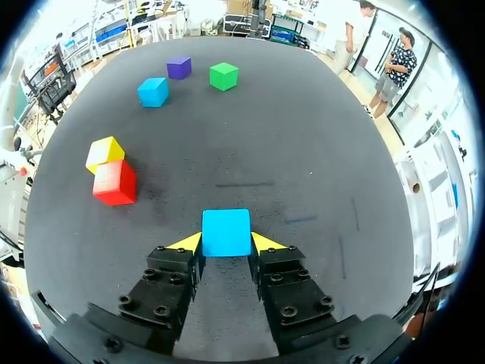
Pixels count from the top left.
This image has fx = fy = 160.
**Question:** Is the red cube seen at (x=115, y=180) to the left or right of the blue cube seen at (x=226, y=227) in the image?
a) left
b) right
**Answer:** a)

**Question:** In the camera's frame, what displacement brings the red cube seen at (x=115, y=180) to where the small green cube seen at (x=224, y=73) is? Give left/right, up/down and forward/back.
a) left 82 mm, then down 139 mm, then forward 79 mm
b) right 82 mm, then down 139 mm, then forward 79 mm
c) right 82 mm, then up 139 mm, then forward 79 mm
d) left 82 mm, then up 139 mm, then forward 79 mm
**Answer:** c)

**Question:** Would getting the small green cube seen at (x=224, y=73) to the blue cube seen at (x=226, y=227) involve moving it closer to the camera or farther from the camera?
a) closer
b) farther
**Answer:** a)

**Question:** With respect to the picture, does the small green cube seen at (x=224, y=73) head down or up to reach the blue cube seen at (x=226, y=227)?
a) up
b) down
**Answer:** b)

